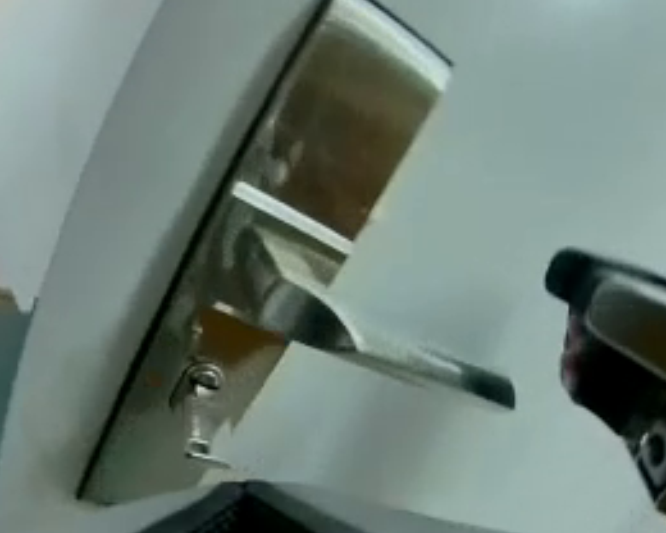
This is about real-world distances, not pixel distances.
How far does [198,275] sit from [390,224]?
0.319ft

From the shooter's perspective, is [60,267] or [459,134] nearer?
[60,267]

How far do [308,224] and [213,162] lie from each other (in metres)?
0.049

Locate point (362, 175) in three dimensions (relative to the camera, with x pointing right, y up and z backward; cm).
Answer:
(1.4, 4.0, -17.4)

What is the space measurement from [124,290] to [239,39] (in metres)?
0.119

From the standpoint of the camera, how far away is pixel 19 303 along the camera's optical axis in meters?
1.479

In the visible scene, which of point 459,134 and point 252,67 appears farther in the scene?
point 459,134

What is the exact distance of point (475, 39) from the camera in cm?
18.2

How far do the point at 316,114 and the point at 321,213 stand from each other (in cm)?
4.2

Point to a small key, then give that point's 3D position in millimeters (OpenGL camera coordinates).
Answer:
(203, 401), at (-62, -67, -177)

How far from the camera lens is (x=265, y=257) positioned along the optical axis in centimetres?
15.0

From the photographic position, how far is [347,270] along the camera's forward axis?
197 mm

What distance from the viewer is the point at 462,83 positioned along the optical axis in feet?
0.617

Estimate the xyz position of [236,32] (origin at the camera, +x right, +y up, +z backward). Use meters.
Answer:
(-0.034, 0.095, -0.141)

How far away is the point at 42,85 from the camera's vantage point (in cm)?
175.8

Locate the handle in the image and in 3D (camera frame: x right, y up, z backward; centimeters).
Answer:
(390, 360), at (2.2, -3.4, -14.3)

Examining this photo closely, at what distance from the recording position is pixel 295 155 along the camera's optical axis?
0.525 ft

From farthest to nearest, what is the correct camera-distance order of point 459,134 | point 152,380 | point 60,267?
point 459,134
point 152,380
point 60,267

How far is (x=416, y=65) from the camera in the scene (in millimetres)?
169
